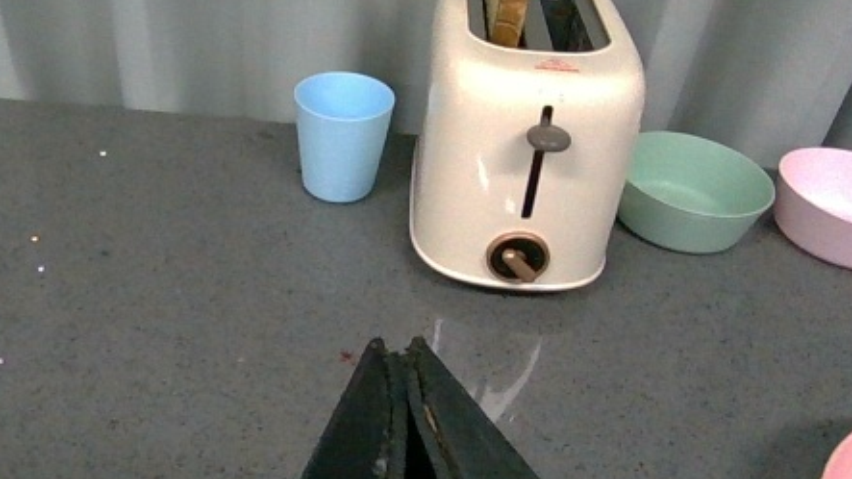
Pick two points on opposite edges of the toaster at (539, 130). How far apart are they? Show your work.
Real span ≈ 12.5 cm
Edge pixels: (426, 114), (631, 144)
Apparent span = sqrt((631 - 426)^2 + (144 - 114)^2) = 207 px
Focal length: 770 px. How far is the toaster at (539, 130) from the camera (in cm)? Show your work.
Distance = focal length * real span / apparent span = 770 * 12.5 / 207 = 46.5 cm
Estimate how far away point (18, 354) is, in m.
0.47
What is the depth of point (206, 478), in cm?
39.8
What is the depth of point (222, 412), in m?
0.43
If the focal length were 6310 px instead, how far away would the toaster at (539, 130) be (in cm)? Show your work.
Distance = focal length * real span / apparent span = 6310 * 12.5 / 207 = 381.0 cm
